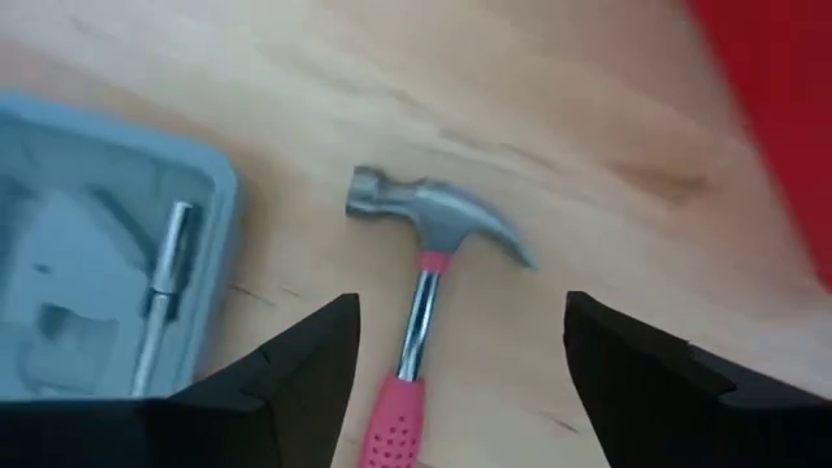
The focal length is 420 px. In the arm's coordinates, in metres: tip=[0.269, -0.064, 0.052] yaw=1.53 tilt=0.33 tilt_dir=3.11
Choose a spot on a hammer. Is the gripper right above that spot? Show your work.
Hammer: pixel (417, 330)
Spot straight below the gripper: (444, 279)
Gap right in the picture: about -0.010 m
Gap up in the picture: about -0.020 m
Picture right, in the arm's axes = (cos(yaw), sin(yaw)) = (cos(1.53), sin(1.53)) = (0.041, 0.999)
Picture up, in the arm's axes = (-sin(yaw), cos(yaw)) = (-0.999, 0.041)
Move = gap right * picture right + gap up * picture up = -0.010 * (0.041, 0.999) + (-0.020) * (-0.999, 0.041) = (0.020, -0.011) m
New position = tip + move = (0.269, -0.064) + (0.020, -0.011) = (0.289, -0.075) m
Length of the move = sqrt(0.020^2 + (-0.011)^2) = 0.023 m
Lined up (within 0.02 m)? 0.023 >= 0.02, so no
